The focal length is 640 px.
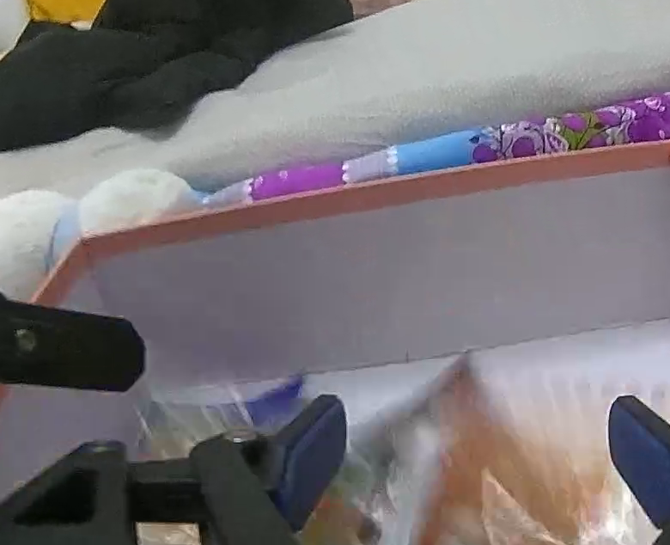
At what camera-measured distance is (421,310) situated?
0.35 m

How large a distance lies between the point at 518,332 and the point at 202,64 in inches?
22.39

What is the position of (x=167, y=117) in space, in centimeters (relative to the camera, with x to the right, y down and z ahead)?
(-19.9, -17.4, 70.8)

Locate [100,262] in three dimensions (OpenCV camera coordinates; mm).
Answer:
(-136, -5, 349)

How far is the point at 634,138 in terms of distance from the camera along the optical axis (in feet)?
1.63

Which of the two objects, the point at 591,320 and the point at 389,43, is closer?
the point at 591,320

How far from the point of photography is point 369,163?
0.49m

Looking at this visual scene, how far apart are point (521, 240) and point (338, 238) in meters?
0.10

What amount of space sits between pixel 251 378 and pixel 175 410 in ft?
0.17

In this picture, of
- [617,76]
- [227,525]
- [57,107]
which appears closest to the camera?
[227,525]

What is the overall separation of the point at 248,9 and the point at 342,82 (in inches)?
10.77

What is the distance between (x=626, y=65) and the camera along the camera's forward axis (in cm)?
55.6

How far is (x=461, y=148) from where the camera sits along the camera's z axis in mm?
482

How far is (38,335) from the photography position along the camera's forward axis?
12.9cm

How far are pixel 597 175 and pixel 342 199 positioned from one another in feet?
0.43

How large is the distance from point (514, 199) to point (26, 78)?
68.6 centimetres

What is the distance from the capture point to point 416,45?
68.5 centimetres

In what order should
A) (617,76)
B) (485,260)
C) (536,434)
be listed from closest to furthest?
(536,434) < (485,260) < (617,76)

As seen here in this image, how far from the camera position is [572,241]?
32.0 cm

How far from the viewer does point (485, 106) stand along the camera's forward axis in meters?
0.55

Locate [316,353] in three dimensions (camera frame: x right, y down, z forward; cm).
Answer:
(-1.2, 4.7, 37.4)

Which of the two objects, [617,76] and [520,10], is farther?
[520,10]

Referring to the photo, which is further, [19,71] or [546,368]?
[19,71]
